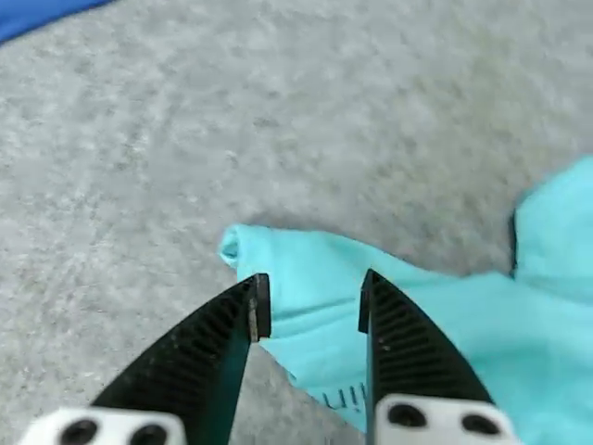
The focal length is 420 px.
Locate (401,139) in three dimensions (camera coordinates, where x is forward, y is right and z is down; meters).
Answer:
(0.215, 0.059, -0.039)

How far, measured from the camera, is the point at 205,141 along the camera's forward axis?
204 mm

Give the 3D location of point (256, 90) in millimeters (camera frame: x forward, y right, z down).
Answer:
(203, -14, -61)

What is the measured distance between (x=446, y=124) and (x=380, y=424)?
7.05 inches

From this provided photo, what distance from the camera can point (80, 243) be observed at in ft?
0.674

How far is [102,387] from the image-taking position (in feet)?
0.719

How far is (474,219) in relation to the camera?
22.6 centimetres

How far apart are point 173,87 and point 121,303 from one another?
0.109 meters

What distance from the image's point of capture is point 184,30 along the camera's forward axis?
0.640 ft

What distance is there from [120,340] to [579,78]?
0.895 ft

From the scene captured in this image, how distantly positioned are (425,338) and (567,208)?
0.567ft

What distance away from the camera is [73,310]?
211mm

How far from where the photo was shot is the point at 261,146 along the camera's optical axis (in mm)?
207

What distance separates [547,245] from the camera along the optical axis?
225 millimetres

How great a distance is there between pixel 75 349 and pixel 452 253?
0.202m

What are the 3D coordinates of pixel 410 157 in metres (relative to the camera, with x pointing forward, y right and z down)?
(0.217, 0.064, -0.031)

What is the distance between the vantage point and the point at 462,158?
0.221 m

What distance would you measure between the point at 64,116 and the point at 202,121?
0.063 meters
